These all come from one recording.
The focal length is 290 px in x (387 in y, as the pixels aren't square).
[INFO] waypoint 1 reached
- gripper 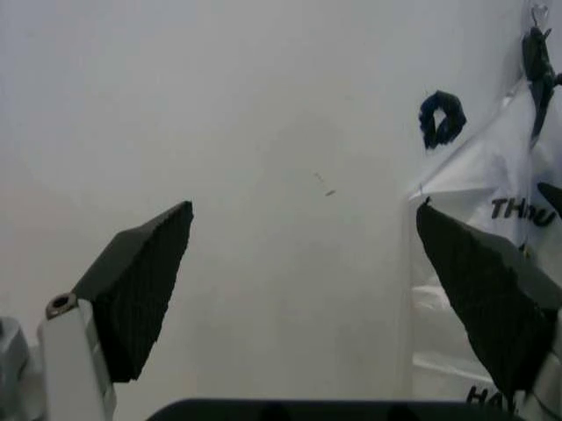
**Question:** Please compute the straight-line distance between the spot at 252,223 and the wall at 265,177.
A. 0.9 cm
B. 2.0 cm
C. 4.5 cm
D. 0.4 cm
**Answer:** C

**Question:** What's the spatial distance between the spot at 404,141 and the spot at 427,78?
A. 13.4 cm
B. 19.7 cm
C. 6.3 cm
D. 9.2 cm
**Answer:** C

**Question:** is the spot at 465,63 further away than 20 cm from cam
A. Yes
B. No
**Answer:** A

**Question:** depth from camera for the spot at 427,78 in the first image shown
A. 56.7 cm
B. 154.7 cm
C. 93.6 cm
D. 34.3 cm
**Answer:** D

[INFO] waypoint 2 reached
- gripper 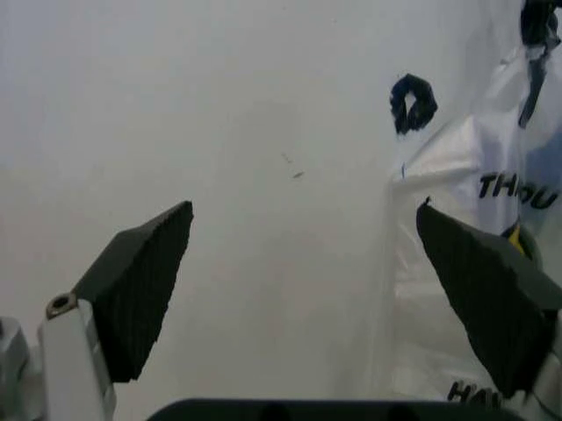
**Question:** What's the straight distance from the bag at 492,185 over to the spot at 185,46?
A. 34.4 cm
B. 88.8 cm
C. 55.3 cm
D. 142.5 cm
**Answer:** A

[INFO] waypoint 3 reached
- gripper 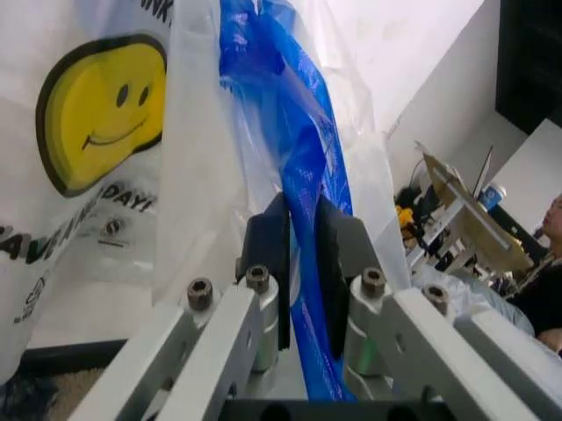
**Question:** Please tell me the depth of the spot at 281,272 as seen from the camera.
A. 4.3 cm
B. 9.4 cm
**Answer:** B

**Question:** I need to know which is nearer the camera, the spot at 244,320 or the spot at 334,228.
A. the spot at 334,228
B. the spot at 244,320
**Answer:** B

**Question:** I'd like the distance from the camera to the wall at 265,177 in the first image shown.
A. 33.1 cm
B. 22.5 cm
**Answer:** A

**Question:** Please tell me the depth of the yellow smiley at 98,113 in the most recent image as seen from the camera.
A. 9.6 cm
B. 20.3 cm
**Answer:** B

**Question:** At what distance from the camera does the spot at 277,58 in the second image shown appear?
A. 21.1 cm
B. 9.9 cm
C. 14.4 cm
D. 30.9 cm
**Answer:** D

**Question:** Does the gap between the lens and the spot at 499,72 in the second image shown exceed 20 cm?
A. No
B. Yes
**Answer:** B

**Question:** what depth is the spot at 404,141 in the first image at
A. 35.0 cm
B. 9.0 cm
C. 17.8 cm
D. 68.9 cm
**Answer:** A

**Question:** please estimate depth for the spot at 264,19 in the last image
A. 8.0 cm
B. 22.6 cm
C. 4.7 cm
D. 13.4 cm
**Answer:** D

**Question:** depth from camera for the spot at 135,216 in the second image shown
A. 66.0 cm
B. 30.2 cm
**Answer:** B

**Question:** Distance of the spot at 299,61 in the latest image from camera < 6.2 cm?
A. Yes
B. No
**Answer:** B

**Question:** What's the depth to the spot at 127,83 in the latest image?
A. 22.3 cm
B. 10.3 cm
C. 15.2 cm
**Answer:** A

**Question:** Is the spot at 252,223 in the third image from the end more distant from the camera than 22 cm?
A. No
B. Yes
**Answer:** B

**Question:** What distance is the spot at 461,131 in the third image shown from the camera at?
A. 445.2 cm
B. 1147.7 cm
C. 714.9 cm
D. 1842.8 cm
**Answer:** A

